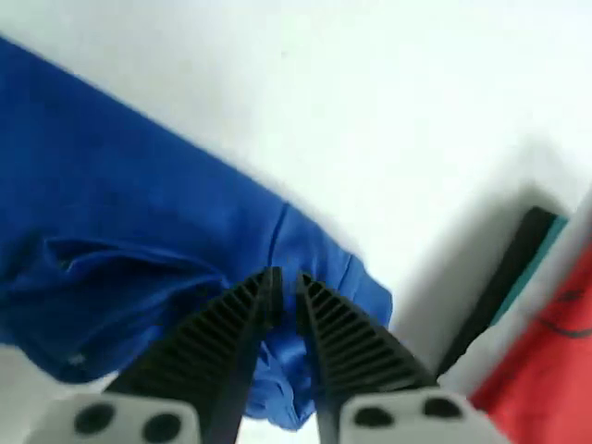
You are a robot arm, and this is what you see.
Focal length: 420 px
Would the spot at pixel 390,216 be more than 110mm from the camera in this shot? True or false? True.
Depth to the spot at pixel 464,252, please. Approx. 217mm.
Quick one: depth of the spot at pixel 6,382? Approx. 197mm.
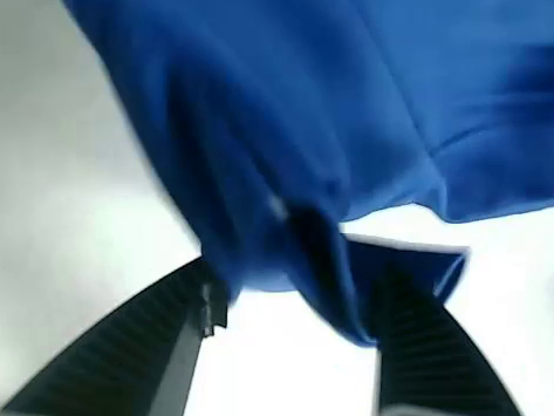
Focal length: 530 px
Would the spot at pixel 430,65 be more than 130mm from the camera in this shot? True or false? True.
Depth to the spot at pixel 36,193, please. Approx. 194mm.
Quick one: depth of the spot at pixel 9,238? Approx. 198mm.
